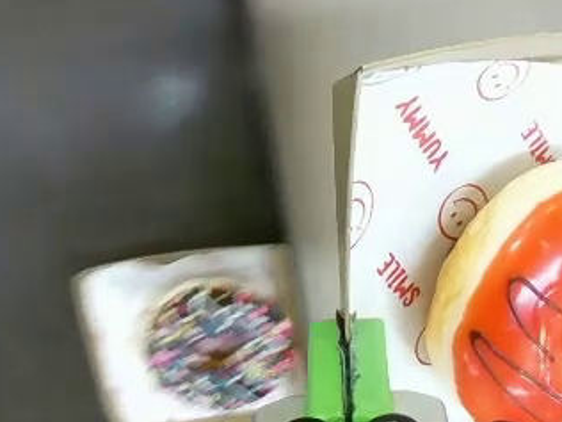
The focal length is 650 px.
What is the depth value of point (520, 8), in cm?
Approx. 40.0 centimetres.
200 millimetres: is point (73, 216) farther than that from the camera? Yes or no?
Yes.
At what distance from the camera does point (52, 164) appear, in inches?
Approx. 15.9 inches.
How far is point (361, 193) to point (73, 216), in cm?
Approx. 31.0 centimetres.
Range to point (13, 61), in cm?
Approx. 38.6 centimetres.
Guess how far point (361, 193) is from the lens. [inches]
Approx. 5.7 inches.
